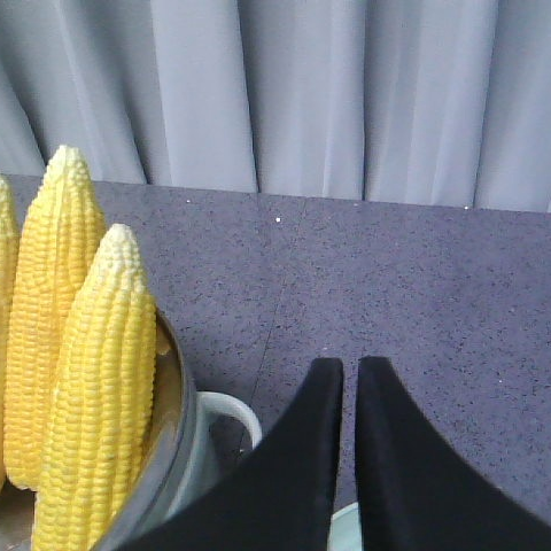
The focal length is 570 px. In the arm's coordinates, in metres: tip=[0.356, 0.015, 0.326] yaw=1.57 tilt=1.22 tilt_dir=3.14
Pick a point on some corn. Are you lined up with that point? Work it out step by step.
Corn: pixel (103, 393)
Going straight down, the gripper lands: below the image
Offset right in the image: about -0.110 m
Offset up in the image: about 0.088 m
Image right, in the arm's axes = (cos(yaw), sin(yaw)) = (cos(1.57), sin(1.57)) = (0.001, 1.000)
Image up, in the arm's axes = (-sin(yaw), cos(yaw)) = (-1.000, 0.001)
Move = offset right * image right + offset up * image up = -0.110 * (0.001, 1.000) + 0.088 * (-1.000, 0.001) = (-0.088, -0.110) m
New position = tip + move = (0.356, 0.015) + (-0.088, -0.110) = (0.268, -0.095) m
Distance to move = sqrt((-0.088)^2 + (-0.110)^2) = 0.141 m
Lined up (within 0.02 m)? 0.141 >= 0.02, so no
